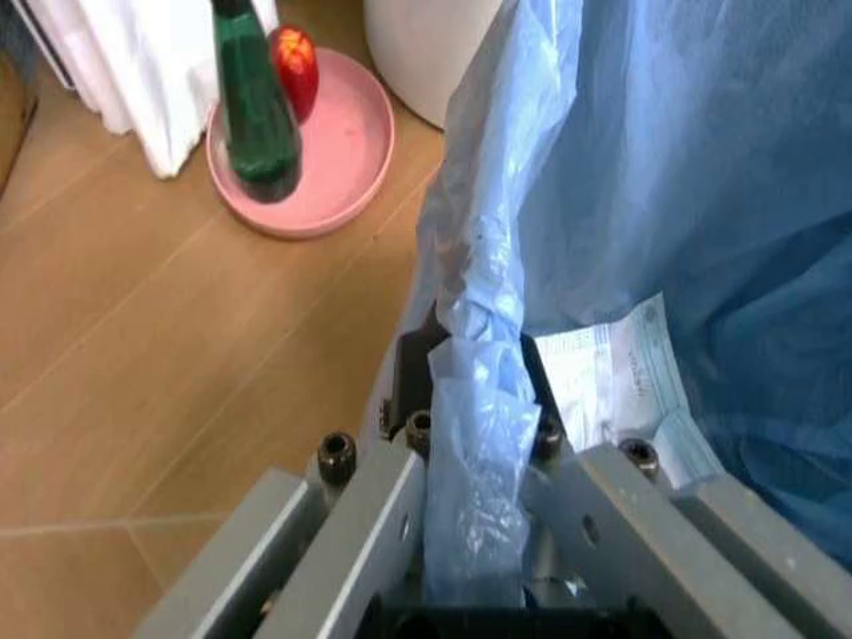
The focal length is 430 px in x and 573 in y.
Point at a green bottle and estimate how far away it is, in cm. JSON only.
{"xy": [261, 129], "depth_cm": 41.9}
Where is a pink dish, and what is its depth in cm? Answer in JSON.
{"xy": [348, 133], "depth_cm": 51.3}
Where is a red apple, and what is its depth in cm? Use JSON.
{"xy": [294, 53], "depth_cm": 45.5}
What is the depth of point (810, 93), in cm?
15.9
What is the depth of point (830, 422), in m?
0.20
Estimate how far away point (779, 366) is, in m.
0.21
